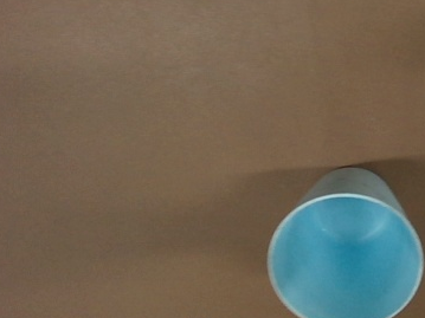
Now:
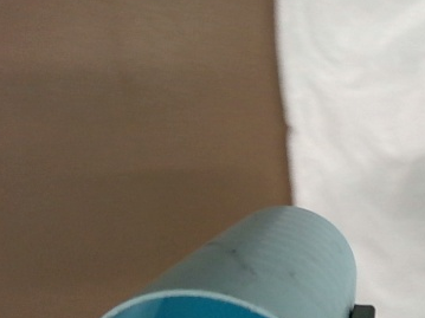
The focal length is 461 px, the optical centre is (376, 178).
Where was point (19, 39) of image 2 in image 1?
[215, 16]
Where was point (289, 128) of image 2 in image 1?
out of view
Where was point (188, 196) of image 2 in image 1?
[379, 179]
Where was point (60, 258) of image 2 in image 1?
[238, 247]
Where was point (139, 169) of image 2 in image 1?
[329, 152]
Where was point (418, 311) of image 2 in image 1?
out of view
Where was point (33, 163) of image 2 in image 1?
[218, 148]
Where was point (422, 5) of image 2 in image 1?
out of view
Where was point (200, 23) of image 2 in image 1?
out of view
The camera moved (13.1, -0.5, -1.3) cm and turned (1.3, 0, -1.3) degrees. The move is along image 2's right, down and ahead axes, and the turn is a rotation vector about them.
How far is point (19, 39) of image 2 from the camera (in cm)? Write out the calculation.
Match in image 1: (215, 16)
Lens distortion: too large to triangulate
Depth by eye ≈ 28.5 cm
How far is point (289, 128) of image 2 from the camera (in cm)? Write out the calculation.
Match in image 1: out of view, so can't triangulate
Depth by eye ≈ 30.0 cm
